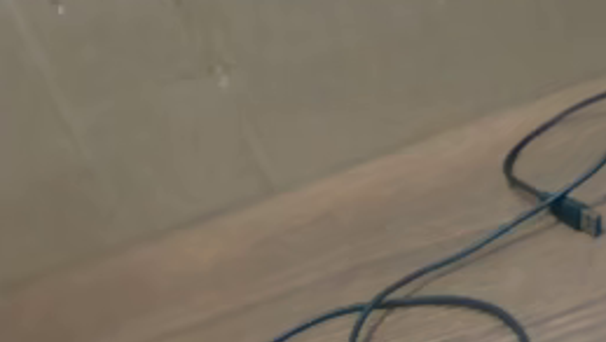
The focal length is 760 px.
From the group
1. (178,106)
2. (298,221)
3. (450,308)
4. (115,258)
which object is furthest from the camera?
(115,258)

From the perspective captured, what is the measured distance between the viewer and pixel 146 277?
645 millimetres

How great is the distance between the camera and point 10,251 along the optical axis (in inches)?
29.05

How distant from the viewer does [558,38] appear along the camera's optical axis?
595mm

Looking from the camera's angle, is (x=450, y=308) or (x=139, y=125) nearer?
(x=450, y=308)

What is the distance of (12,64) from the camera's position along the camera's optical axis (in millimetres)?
652

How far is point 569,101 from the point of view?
58.7 centimetres

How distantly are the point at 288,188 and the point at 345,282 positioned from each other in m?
0.18

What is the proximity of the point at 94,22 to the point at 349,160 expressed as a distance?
245 millimetres

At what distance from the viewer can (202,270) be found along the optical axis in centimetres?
60.9

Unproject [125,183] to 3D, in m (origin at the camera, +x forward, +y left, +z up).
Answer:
(0.692, 0.161, -0.011)

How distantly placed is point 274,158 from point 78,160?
0.18 m

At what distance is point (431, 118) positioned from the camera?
0.64 m

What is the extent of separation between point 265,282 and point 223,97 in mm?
175

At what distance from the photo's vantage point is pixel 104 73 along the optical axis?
2.123 feet

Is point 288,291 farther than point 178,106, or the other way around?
point 178,106

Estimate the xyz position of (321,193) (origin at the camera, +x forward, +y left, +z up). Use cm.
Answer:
(63.9, -1.6, -1.8)

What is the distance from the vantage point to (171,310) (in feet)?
1.89

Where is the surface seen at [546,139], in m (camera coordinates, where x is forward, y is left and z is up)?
(0.552, -0.177, 0.023)

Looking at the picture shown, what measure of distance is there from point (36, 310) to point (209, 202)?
0.18 m

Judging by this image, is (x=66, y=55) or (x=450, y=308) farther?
(x=66, y=55)

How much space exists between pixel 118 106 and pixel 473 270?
13.80 inches

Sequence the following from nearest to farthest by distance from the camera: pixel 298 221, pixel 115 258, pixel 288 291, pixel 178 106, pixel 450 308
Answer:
pixel 450 308 < pixel 288 291 < pixel 298 221 < pixel 178 106 < pixel 115 258
